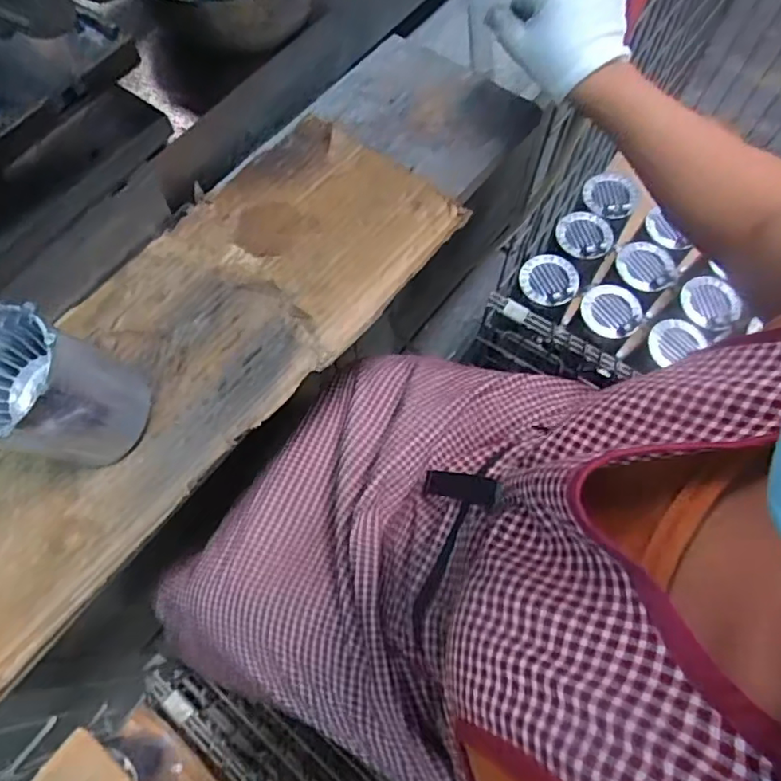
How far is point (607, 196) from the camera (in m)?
0.913
